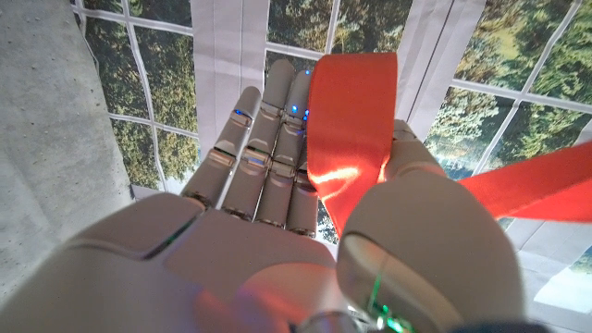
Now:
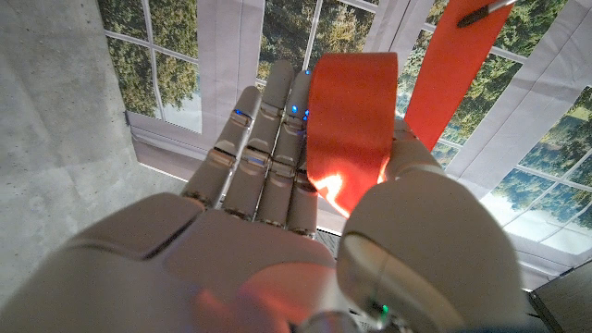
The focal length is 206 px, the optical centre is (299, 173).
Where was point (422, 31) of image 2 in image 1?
[450, 88]
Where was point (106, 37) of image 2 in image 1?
[110, 119]
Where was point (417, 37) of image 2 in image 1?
[445, 95]
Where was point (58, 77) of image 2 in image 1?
[62, 162]
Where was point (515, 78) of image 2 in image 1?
[585, 131]
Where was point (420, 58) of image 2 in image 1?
[451, 117]
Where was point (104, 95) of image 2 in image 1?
[111, 170]
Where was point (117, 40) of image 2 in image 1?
[120, 121]
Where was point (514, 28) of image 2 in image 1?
[575, 74]
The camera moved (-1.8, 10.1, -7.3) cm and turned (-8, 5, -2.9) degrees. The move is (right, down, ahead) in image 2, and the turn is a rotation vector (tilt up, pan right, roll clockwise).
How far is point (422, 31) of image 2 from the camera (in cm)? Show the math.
Same point in image 1: (450, 88)
Lens distortion: small, but non-square pixels can throw off triangulation
Estimated depth ~ 43.0 cm
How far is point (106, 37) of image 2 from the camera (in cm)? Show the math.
Same point in image 1: (110, 119)
Lens distortion: small, but non-square pixels can throw off triangulation
Estimated depth ~ 52.6 cm
